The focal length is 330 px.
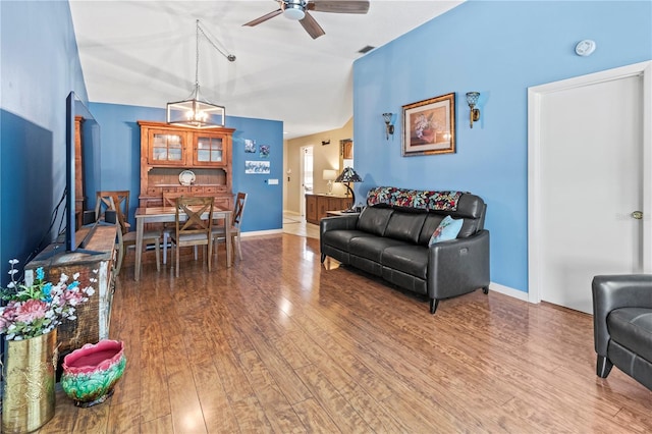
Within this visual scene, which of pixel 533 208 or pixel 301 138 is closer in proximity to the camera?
pixel 533 208

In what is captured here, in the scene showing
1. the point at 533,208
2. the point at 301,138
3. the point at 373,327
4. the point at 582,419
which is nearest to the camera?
the point at 582,419

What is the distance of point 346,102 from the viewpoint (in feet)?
22.3

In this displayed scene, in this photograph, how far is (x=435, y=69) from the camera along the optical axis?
393cm

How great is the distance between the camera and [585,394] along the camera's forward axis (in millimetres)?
1751

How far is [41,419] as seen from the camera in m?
1.50

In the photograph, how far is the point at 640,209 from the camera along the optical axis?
2479 millimetres

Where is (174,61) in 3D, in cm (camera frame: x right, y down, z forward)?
(-213, -219, 472)

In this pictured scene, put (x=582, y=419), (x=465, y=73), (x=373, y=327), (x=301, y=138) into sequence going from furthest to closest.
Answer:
1. (x=301, y=138)
2. (x=465, y=73)
3. (x=373, y=327)
4. (x=582, y=419)

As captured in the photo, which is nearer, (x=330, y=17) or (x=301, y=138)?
(x=330, y=17)

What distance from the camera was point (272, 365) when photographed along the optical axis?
80.8 inches

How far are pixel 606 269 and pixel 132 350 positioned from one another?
142 inches

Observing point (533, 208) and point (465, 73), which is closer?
point (533, 208)

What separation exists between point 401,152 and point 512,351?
286 cm

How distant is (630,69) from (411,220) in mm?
2163

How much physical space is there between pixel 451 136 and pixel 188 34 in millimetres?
3359

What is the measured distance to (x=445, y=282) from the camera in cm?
286

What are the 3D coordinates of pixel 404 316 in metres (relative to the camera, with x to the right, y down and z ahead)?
(0.66, 0.83, 2.80)

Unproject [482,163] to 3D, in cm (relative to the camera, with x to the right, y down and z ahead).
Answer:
(163, -56, 349)

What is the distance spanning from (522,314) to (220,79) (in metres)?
5.19

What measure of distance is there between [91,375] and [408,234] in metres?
3.01

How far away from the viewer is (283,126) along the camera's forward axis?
810 centimetres

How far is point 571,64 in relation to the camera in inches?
109
